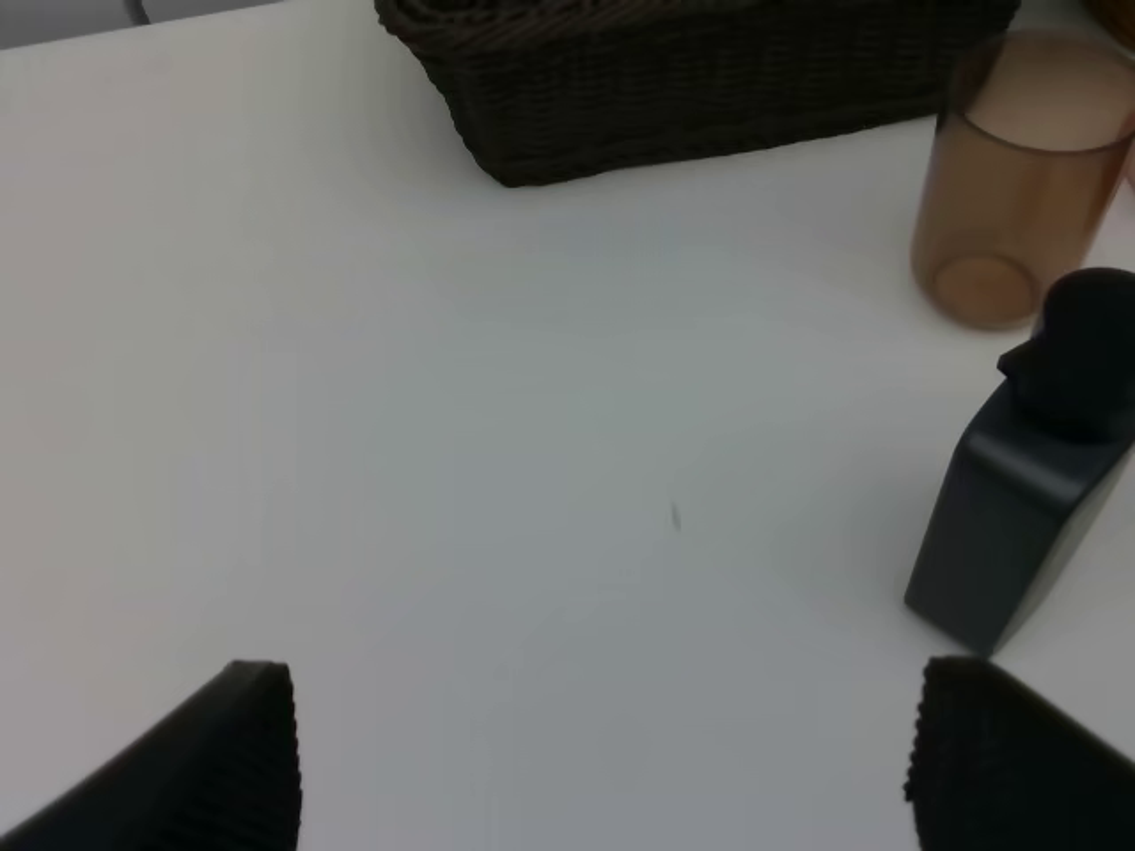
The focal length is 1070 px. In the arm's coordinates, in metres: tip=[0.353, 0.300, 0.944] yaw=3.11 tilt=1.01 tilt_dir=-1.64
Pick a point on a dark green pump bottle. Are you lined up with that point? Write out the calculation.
Dark green pump bottle: at (1038, 481)
Going straight down, the gripper lands: below the picture
Gap right in the picture ≈ 0.123 m
Gap up in the picture ≈ 0.101 m
Picture right, in the arm's axes = (cos(yaw), sin(yaw)) = (cos(3.11), sin(3.11)) = (-1.000, 0.032)
Picture up, in the arm's axes = (-sin(yaw), cos(yaw)) = (-0.032, -1.000)
Move = gap right × picture right + gap up × picture up = 0.123 × (-1.000, 0.032) + 0.101 × (-0.032, -1.000) = (-0.126, -0.097) m
Goal = tip + move = (0.353, 0.300) + (-0.126, -0.097) = (0.227, 0.203) m
Distance to move = √((-0.126)² + (-0.097)²) = 0.159 m
Lined up (within 0.02 m)? 0.159 ≥ 0.02, so no
